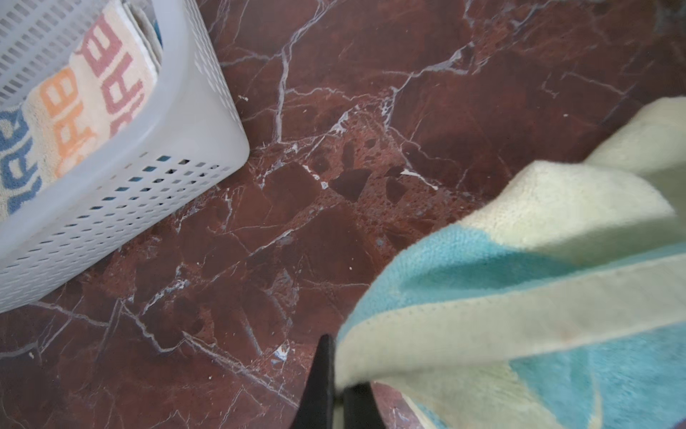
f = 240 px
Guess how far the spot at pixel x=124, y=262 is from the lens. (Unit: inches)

Its depth is about 9.0 inches.

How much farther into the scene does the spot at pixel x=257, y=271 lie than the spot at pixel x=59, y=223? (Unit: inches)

Roughly 2.3 inches farther from the camera.

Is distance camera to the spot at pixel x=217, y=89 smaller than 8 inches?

Yes

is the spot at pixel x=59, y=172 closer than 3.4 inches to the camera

No

